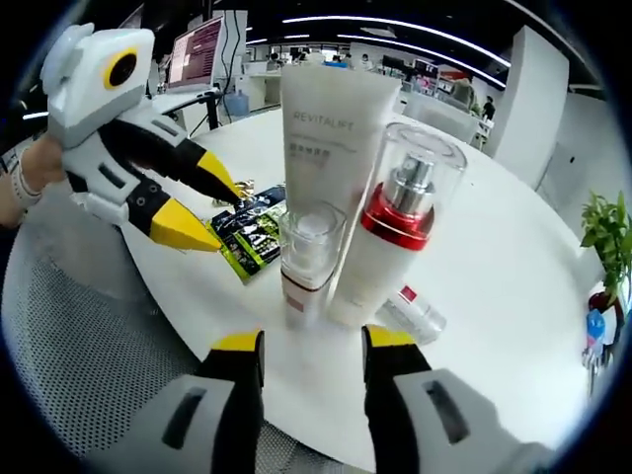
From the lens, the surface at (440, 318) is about 15.7 cm away.
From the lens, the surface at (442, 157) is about 6.7 cm away.
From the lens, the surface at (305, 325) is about 17.0 cm away.
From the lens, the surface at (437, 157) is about 6.7 cm away.
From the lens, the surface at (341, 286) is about 14.6 cm away.
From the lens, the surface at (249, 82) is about 255.9 cm away.
